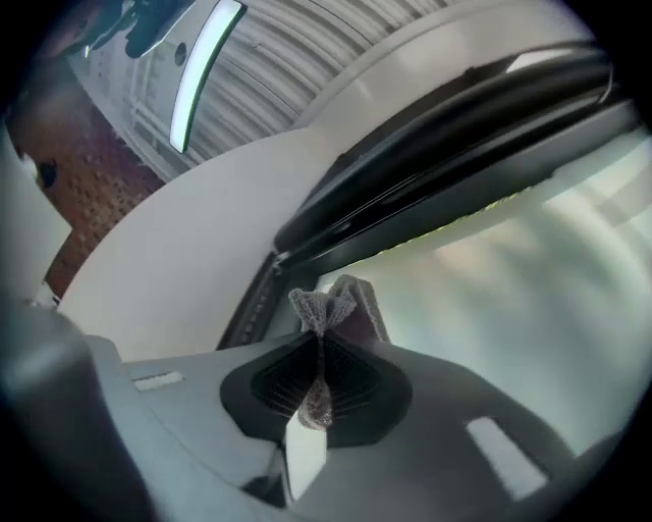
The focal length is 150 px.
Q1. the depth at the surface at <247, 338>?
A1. 185 mm

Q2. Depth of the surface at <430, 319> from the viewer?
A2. 114 mm

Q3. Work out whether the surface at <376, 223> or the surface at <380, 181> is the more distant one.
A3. the surface at <376, 223>

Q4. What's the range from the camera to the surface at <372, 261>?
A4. 213 mm

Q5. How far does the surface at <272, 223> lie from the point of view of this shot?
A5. 410 mm

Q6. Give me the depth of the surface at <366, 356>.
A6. 75 mm

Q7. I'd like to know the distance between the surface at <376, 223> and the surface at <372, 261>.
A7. 60 mm

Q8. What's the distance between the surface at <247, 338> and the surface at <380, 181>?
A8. 255 mm

